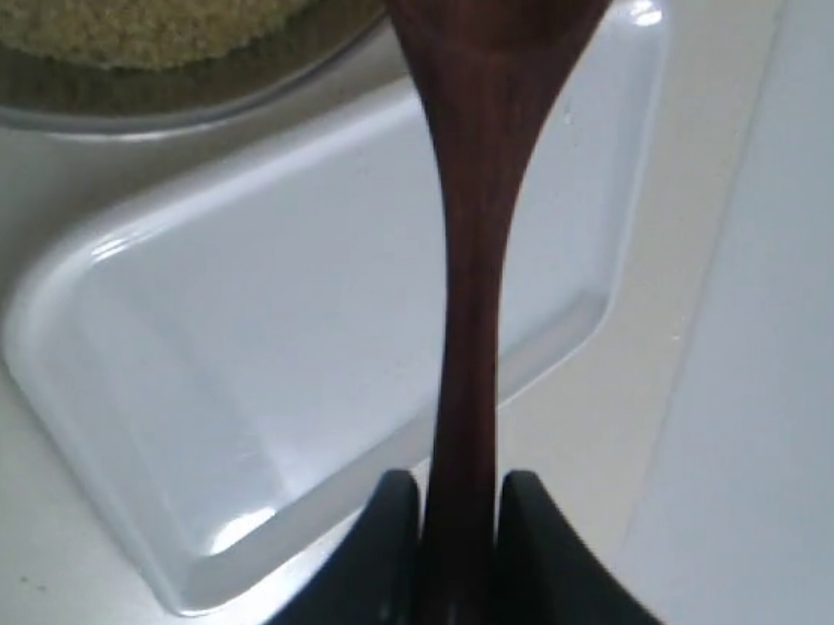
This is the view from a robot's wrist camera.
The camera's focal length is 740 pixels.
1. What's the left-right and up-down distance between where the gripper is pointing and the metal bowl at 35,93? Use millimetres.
Shift it 61 mm to the left and 66 mm up.
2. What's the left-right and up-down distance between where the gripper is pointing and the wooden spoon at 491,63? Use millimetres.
Shift it 5 mm to the right and 70 mm up.
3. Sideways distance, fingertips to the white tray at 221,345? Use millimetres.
Best guess: 76 mm to the left.
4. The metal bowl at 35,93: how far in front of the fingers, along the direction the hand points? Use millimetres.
Roughly 12 mm ahead of the tips.
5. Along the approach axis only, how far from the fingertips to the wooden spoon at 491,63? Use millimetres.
Close to 17 mm.
